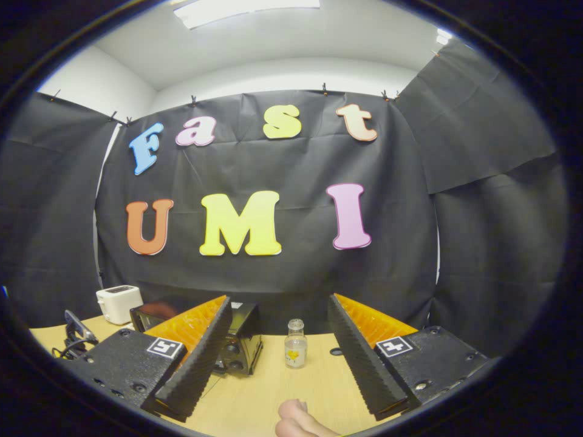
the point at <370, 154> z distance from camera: 84.6 cm
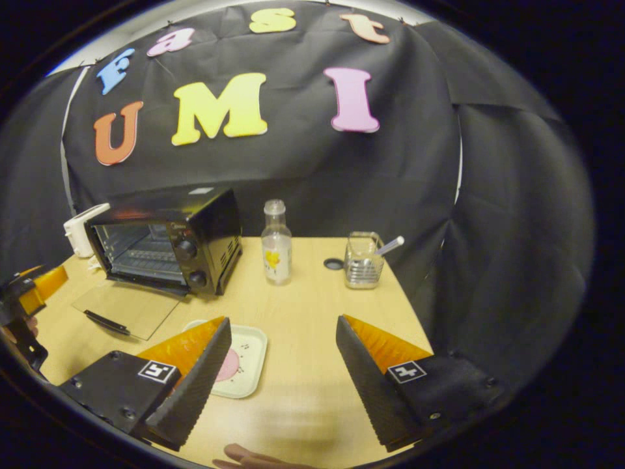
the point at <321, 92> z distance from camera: 54.5 cm
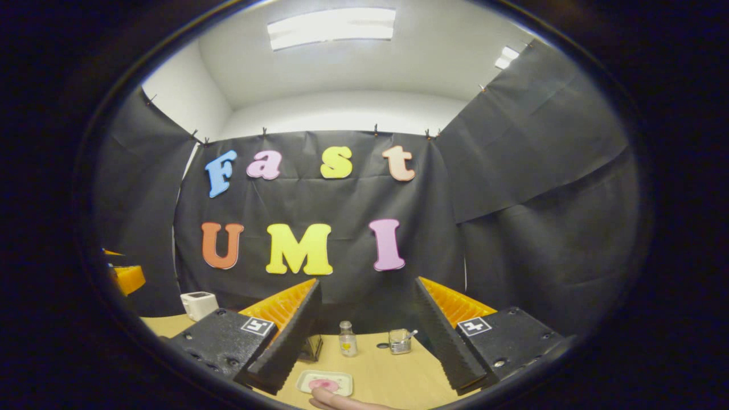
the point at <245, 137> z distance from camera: 107.2 cm
